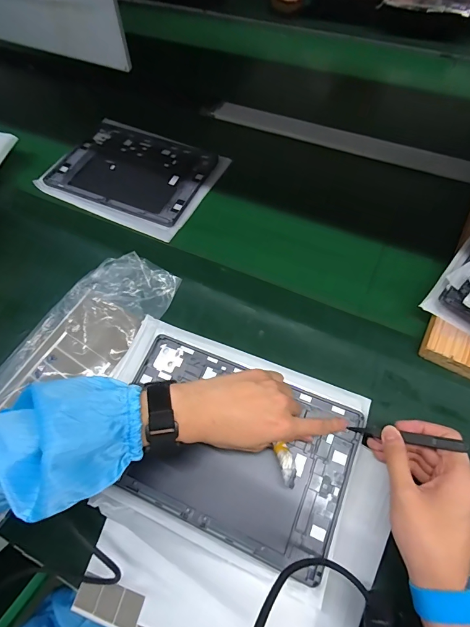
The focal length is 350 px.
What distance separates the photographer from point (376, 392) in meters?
0.404

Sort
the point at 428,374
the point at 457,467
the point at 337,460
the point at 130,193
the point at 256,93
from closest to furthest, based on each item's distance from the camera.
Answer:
the point at 457,467 → the point at 337,460 → the point at 428,374 → the point at 130,193 → the point at 256,93

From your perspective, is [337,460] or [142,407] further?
[337,460]

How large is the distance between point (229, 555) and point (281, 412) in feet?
0.514

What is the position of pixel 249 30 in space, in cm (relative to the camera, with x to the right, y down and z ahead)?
(3.8, -73.3, 90.9)

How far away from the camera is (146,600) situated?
1.099 ft

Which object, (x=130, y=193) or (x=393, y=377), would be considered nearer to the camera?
(x=393, y=377)

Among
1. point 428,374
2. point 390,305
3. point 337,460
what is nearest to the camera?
point 337,460

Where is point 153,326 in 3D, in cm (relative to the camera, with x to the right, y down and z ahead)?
(-10.3, 1.7, 44.0)

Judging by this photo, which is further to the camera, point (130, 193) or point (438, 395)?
point (130, 193)

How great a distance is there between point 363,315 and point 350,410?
13.2 centimetres

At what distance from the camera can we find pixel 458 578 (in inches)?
10.54

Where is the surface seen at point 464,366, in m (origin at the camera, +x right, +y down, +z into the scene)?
(0.253, 0.059, 0.387)

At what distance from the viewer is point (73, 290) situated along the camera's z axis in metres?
0.485

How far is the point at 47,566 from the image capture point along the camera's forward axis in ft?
1.150

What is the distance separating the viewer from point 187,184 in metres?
0.579

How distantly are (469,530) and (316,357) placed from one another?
214 millimetres

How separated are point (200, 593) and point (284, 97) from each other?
1.279m

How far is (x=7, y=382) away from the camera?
443mm

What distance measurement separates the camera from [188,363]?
0.421 m

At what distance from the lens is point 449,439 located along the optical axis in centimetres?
30.7

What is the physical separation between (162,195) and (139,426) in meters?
0.394

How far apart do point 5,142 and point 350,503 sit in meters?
0.727
